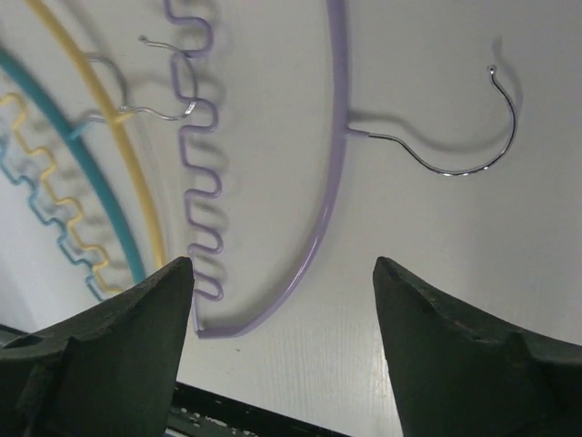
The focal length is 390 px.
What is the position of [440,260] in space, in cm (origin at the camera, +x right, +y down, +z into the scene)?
(9.3, 2.6, 24.4)

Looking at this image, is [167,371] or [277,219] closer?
[167,371]

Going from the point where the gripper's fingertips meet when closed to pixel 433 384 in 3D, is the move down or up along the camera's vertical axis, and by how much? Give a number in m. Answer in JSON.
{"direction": "down", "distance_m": 0.021}

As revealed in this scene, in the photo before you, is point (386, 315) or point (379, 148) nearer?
point (386, 315)

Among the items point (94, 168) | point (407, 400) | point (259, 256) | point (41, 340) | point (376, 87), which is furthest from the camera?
point (94, 168)

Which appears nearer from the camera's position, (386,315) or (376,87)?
(386,315)

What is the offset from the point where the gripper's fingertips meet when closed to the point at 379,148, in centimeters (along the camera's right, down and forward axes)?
(5.5, -5.8, 8.1)

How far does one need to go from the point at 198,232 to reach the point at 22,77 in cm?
19.8

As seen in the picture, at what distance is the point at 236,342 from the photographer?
35.5 centimetres

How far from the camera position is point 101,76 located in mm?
292

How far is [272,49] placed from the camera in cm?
23.2

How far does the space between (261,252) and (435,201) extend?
13.2 centimetres

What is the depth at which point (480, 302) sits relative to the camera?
245 mm

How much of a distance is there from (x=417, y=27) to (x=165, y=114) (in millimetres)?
178

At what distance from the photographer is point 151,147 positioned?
30.0 cm

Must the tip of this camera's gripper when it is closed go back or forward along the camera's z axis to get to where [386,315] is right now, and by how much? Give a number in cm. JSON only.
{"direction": "back", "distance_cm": 2.1}

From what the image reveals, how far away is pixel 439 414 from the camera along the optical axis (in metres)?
0.085

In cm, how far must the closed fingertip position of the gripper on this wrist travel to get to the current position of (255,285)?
17.2

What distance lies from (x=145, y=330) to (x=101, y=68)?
0.262 m

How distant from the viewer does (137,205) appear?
33.3 cm

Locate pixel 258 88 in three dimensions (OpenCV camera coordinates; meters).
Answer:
(-0.020, -0.081, 0.246)

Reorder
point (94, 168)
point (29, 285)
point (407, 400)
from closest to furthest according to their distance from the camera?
point (407, 400) → point (94, 168) → point (29, 285)

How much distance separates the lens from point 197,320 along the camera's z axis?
1.162 ft

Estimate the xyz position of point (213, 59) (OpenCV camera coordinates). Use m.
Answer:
(-0.050, -0.102, 0.250)

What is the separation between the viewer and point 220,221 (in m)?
0.303

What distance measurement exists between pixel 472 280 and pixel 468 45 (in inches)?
5.32
